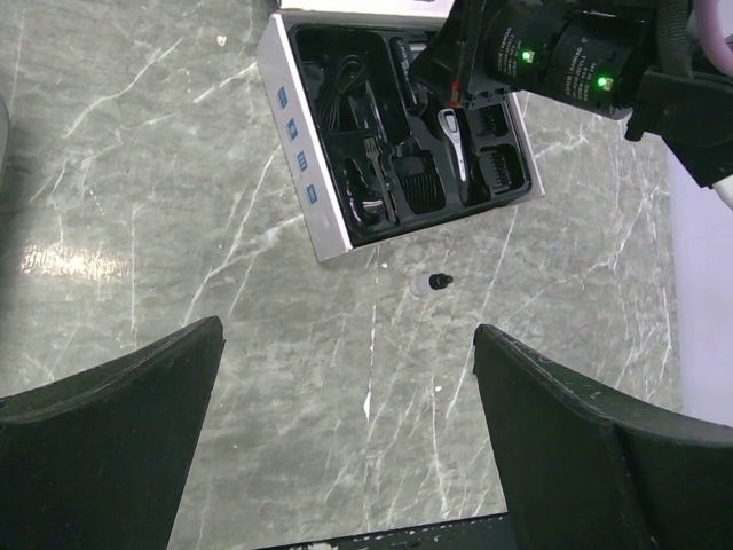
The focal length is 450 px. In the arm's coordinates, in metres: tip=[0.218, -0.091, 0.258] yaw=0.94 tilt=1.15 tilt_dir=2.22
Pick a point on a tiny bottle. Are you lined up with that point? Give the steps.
Tiny bottle: pixel (426, 283)
Where the gripper would land if lowered vertically: (195, 347)
Error right in the image ≈ 0.224 m
Error up in the image ≈ 0.072 m
Image right, in the arm's axes = (cos(yaw), sin(yaw)) = (cos(0.94), sin(0.94)) = (0.590, 0.808)
Image up, in the arm's axes = (-sin(yaw), cos(yaw)) = (-0.808, 0.590)
Move = error right × image right + error up × image up = 0.224 × (0.590, 0.808) + 0.072 × (-0.808, 0.590) = (0.074, 0.223) m
Target = tip + move = (0.218, -0.091) + (0.074, 0.223) = (0.292, 0.132) m
Length of the move = √(0.074² + 0.223²) = 0.235 m
Lined up (within 0.02 m)? 0.235 ≥ 0.02, so no
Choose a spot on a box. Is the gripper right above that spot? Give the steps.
Box: pixel (443, 177)
Where the gripper would land if lowered vertically: (195, 347)
Error right in the image ≈ 0.211 m
Error up in the image ≈ 0.171 m
Image right, in the arm's axes = (cos(yaw), sin(yaw)) = (cos(0.94), sin(0.94)) = (0.590, 0.808)
Image up, in the arm's axes = (-sin(yaw), cos(yaw)) = (-0.808, 0.590)
Move = error right × image right + error up × image up = 0.211 × (0.590, 0.808) + 0.171 × (-0.808, 0.590) = (-0.014, 0.271) m
Target = tip + move = (0.218, -0.091) + (-0.014, 0.271) = (0.204, 0.180) m
Length of the move = √((-0.014)² + 0.271²) = 0.271 m
Lined up (within 0.02 m)? 0.271 ≥ 0.02, so no
